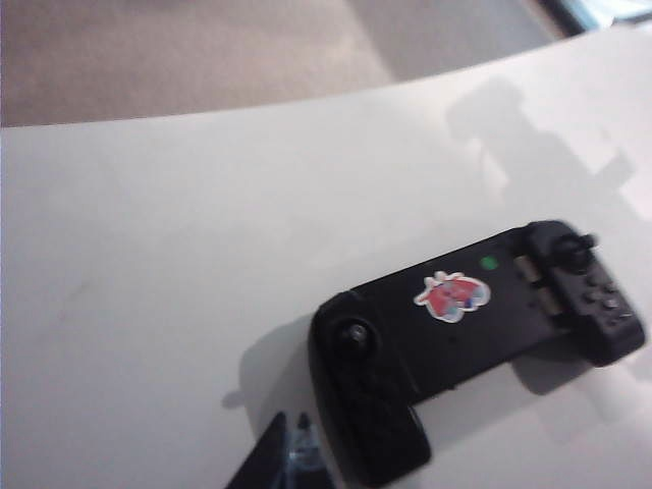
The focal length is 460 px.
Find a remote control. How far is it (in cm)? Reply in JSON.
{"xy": [399, 338], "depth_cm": 28.4}
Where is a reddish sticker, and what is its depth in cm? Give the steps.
Position in the image: (453, 294)
Endpoints: (425, 283), (476, 308)
Apparent size = √((476 − 425)² + (308 − 283)²) = 57 px
True size ≈ 3.7 cm
Distance = focal length × true size ÷ apparent size = 460 × 3.7 ÷ 57 = 29.9 cm
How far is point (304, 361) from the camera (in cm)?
29.8
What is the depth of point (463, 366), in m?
0.285
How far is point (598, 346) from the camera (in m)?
0.304
